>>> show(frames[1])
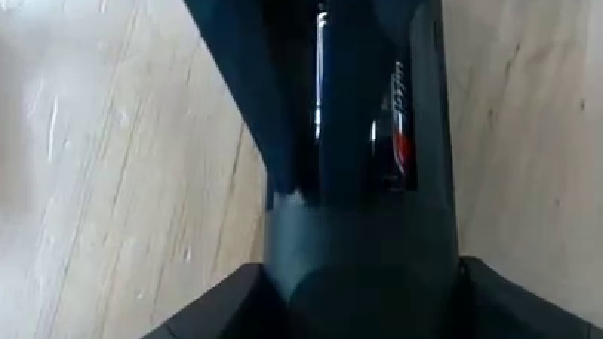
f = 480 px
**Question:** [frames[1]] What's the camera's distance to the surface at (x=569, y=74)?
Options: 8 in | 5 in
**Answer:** 5 in

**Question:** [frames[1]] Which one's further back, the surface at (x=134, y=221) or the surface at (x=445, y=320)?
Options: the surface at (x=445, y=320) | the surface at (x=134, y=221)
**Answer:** the surface at (x=134, y=221)

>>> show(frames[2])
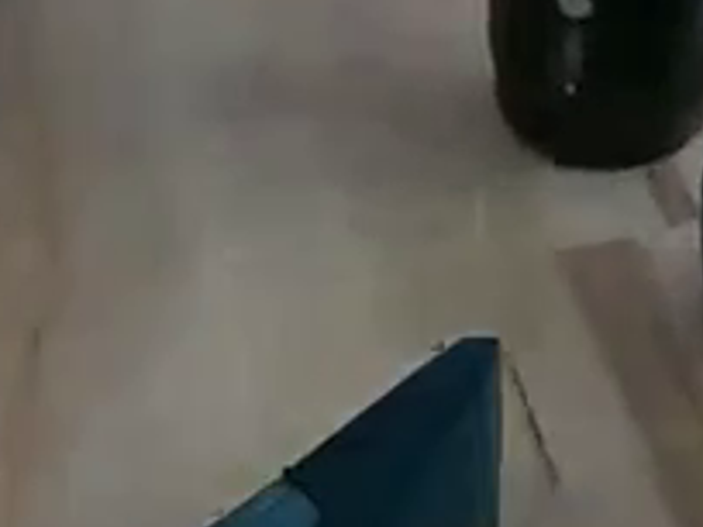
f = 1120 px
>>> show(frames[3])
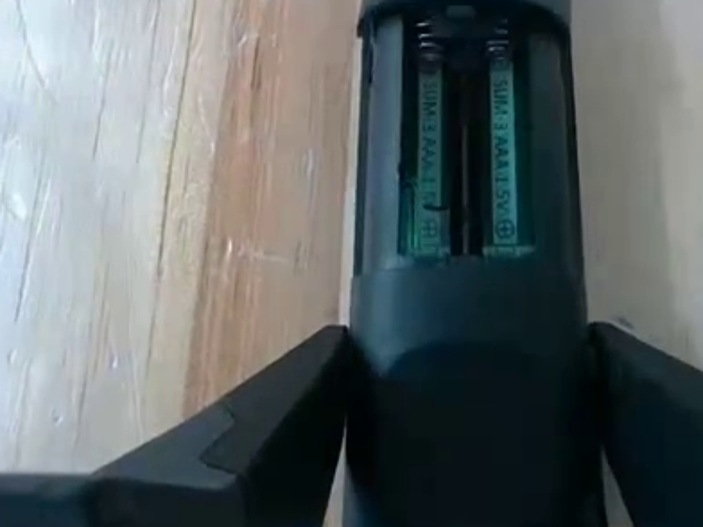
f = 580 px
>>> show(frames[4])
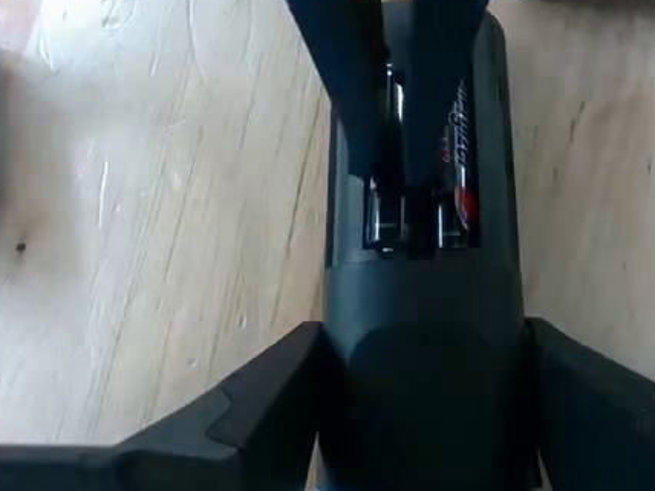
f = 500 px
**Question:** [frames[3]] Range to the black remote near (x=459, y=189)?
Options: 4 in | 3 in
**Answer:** 4 in

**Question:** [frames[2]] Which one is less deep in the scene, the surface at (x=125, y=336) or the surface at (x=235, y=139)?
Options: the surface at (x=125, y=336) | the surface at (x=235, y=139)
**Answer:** the surface at (x=125, y=336)

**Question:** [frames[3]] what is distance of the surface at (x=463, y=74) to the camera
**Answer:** 4 in.

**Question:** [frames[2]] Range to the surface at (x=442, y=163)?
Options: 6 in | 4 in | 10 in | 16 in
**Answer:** 6 in

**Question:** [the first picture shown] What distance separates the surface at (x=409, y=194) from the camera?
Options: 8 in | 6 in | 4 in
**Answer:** 4 in

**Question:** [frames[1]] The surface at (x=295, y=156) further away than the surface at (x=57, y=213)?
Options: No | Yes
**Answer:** No

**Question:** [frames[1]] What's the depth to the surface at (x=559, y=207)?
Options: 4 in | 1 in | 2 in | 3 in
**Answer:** 4 in

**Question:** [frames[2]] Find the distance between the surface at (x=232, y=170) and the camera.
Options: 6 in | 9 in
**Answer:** 6 in

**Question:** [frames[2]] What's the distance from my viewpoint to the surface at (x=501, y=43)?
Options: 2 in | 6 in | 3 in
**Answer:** 6 in

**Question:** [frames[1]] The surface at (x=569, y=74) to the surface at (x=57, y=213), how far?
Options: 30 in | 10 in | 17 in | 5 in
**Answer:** 5 in

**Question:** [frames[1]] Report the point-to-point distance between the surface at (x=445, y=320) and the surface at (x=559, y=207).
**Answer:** 2 in.

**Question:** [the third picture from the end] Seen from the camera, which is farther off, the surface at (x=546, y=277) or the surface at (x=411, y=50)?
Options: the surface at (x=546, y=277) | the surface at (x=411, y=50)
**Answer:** the surface at (x=411, y=50)

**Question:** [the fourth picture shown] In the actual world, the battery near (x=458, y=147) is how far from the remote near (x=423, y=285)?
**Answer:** 1 in.

